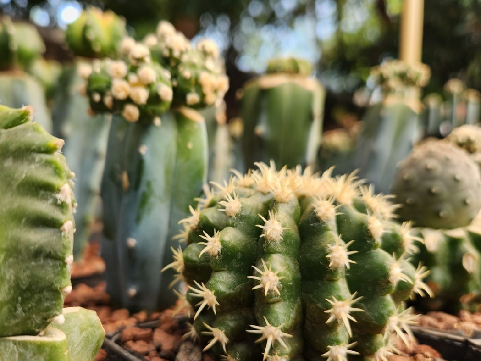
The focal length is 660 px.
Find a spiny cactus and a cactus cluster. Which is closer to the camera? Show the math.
Spiny cactus: at (152, 155), depth ~ 23.3 cm
Cactus cluster: at (298, 274), depth ~ 18.1 cm
Depths: 18.1 < 23.3
Answer: cactus cluster
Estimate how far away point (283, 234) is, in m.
0.180
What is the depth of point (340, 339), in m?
0.178
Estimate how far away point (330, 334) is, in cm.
17.8
